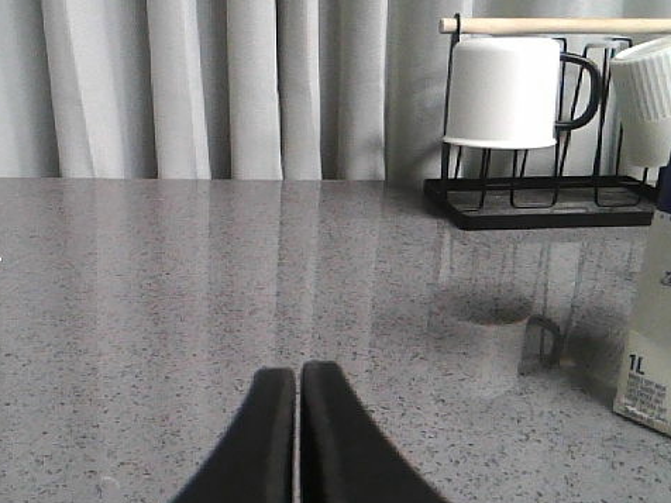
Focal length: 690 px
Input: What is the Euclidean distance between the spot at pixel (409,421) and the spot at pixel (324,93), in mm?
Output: roughly 500 millimeters
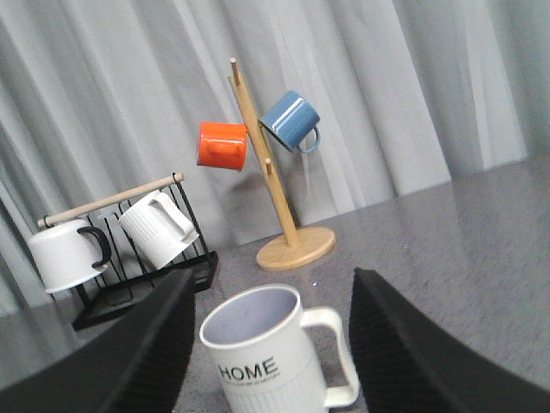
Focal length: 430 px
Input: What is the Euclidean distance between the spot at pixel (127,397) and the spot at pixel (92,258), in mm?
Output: roughly 671 millimeters
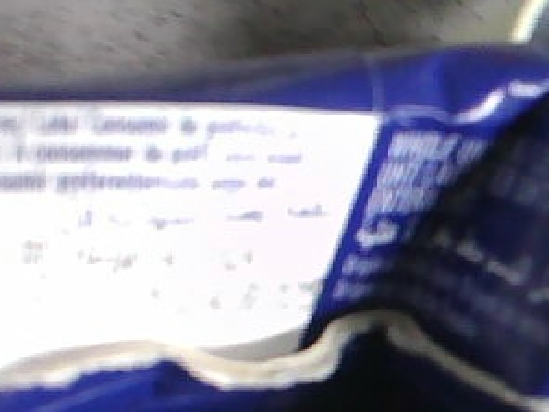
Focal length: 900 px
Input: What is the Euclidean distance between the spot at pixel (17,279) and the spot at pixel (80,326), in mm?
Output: roughly 7 millimeters
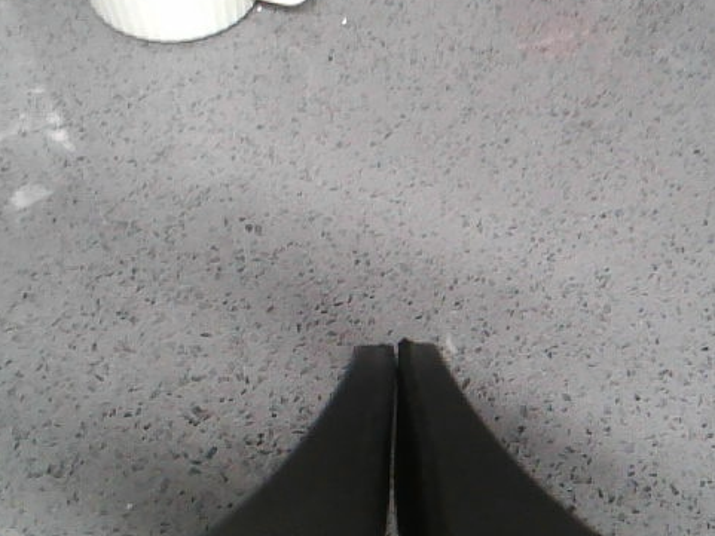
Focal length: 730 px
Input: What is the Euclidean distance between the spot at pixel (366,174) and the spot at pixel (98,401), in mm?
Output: roughly 124 millimeters
